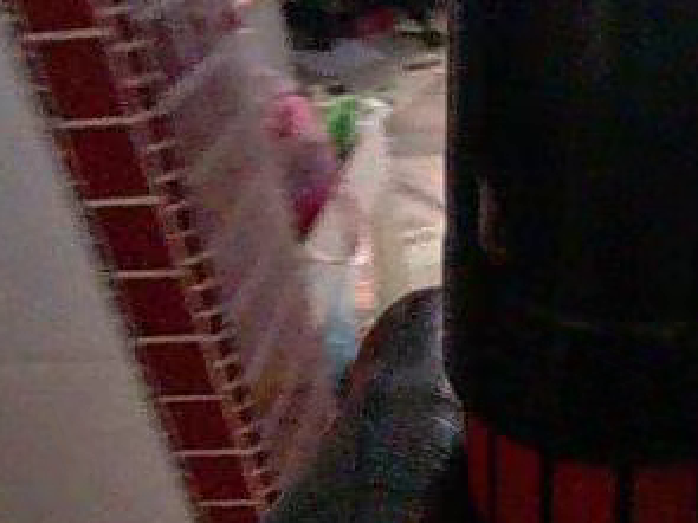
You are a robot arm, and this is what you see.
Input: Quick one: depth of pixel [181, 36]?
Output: Roughly 0.605 metres
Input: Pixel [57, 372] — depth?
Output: Roughly 0.697 metres
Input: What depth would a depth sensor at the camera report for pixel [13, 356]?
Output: Roughly 0.699 metres
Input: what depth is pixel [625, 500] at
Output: Roughly 0.058 metres
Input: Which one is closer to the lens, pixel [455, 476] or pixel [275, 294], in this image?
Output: Pixel [455, 476]
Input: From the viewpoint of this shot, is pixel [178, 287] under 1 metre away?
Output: Yes
